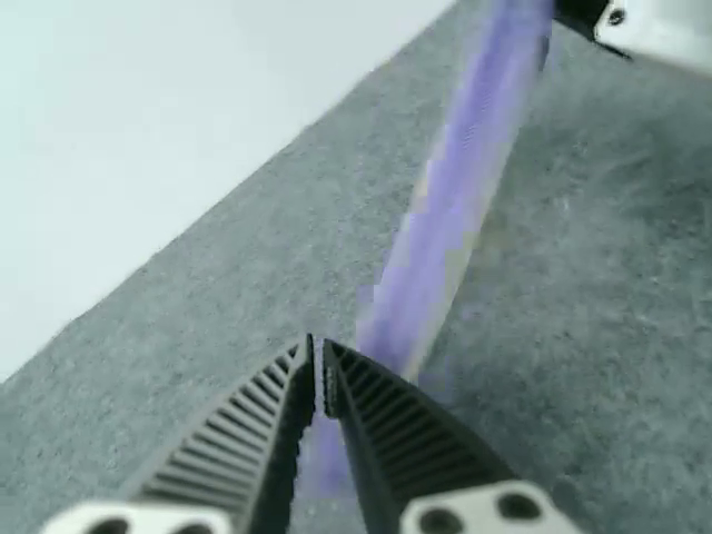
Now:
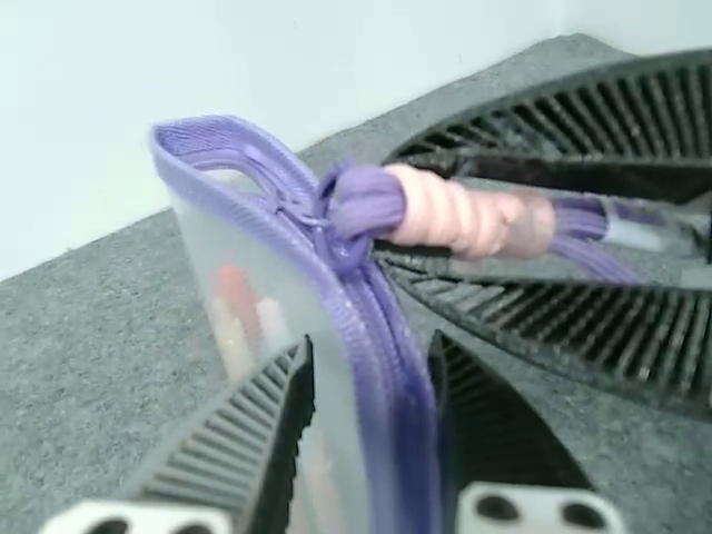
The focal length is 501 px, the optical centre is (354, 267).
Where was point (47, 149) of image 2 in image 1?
[108, 168]
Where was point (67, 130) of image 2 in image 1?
[120, 146]
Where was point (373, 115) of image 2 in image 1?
[399, 45]
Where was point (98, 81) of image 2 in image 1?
[133, 92]
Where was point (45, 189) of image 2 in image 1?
[118, 204]
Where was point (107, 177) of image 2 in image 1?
[167, 179]
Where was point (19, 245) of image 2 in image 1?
[111, 259]
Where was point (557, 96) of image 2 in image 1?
moved
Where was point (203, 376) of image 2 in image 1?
[293, 338]
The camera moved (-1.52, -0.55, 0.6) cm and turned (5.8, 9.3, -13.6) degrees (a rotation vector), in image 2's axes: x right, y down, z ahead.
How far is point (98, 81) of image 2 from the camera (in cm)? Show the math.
Same point in image 1: (133, 92)
Lens distortion: small
With the camera's turn undone = (133, 92) rotated by (-5.8, -9.3, 13.6) degrees = (84, 77)
Parallax in x = 84 - 98 = -14 px
Pixels from centre = 84 - 354 = -270 px
Depth = (focal length × move right - pixels from centre × move ahead) / parallax = (501 × (-1.52) - (-270) × 0.6) / (-14) = (-761.52 - (-162)) / (-14) = -599.52 / (-14) = 42.8 cm
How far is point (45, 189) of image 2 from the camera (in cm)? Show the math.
Same point in image 1: (118, 204)
Lens distortion: small
With the camera's turn undone = (118, 204) rotated by (-5.8, -9.3, 13.6) degrees = (32, 183)
Parallax in x = 32 - 45 = -13 px
Pixels from centre = 32 - 354 = -322 px
Depth = (focal length × move right - pixels from centre × move ahead) / parallax = (501 × (-1.52) - (-322) × 0.6) / (-13) = (-761.52 - (-193.2)) / (-13) = -568.32 / (-13) = 43.7 cm
